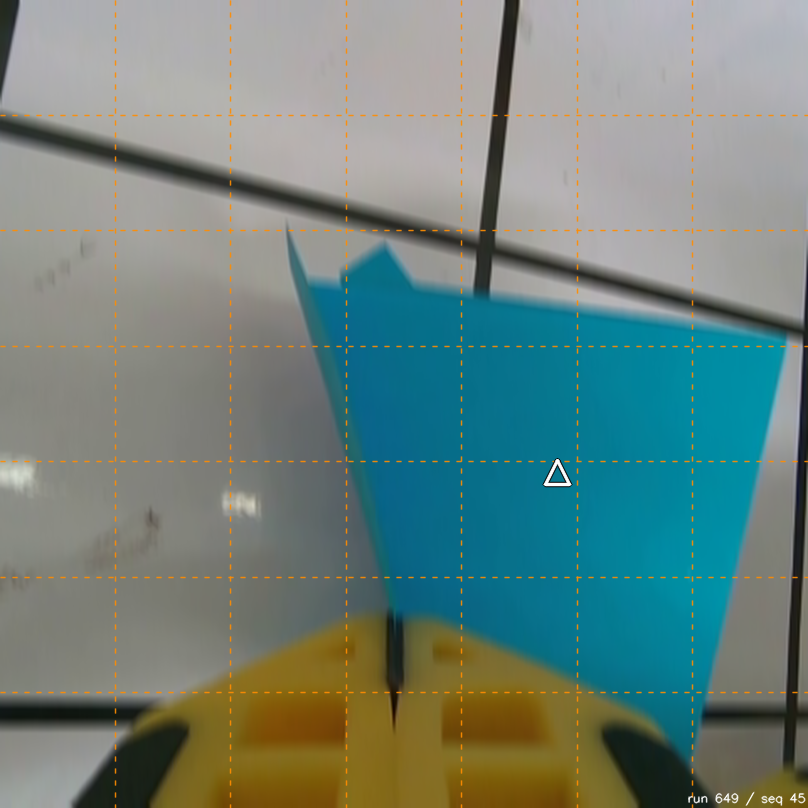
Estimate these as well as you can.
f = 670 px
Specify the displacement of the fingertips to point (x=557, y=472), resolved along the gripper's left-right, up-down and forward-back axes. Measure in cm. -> Right 2.8 cm, up 1.2 cm, forward 2.8 cm
